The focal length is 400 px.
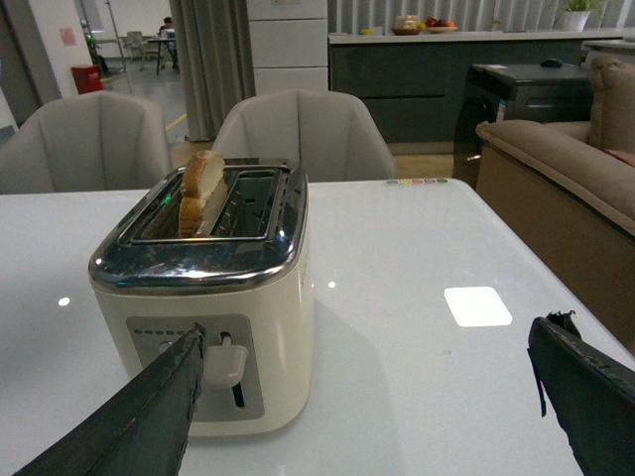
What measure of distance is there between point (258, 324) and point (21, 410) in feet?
1.00

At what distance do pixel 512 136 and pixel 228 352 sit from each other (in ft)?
4.95

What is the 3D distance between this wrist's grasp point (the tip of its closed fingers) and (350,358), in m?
0.36

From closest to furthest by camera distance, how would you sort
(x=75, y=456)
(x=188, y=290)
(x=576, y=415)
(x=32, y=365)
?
1. (x=75, y=456)
2. (x=576, y=415)
3. (x=188, y=290)
4. (x=32, y=365)

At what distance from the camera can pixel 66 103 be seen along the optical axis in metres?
1.02

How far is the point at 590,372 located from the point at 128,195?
892 millimetres

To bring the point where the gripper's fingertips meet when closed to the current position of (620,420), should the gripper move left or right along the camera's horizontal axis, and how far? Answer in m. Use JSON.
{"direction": "right", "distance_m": 0.048}

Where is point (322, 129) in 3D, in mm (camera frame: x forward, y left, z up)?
(1035, -11, 297)

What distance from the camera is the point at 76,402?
1.300 ft

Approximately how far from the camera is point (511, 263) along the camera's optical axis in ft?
1.95

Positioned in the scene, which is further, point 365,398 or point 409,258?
point 409,258

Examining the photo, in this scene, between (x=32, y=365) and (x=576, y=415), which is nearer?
(x=576, y=415)

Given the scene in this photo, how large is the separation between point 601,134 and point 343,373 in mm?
1590

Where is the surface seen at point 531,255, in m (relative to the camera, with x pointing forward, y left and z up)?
(0.612, -0.331, -0.020)

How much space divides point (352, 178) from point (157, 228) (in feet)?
2.49

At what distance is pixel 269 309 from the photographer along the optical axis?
267 millimetres

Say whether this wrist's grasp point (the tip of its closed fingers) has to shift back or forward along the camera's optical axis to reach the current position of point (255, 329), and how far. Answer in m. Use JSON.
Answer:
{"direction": "forward", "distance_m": 0.168}

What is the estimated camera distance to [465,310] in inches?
19.88

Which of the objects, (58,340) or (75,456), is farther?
(58,340)

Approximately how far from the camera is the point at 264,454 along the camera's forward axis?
0.34 metres

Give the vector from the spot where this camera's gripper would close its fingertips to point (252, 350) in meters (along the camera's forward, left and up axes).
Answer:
(0.176, 0.054, -0.053)

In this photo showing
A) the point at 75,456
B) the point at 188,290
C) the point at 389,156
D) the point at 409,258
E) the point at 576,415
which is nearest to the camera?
the point at 75,456

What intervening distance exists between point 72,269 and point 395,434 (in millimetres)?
530

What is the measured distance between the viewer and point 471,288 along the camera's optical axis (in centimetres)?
54.5

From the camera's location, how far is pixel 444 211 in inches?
29.46

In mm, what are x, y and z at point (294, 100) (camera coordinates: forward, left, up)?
(1041, 65, 375)

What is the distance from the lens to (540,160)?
1288 millimetres
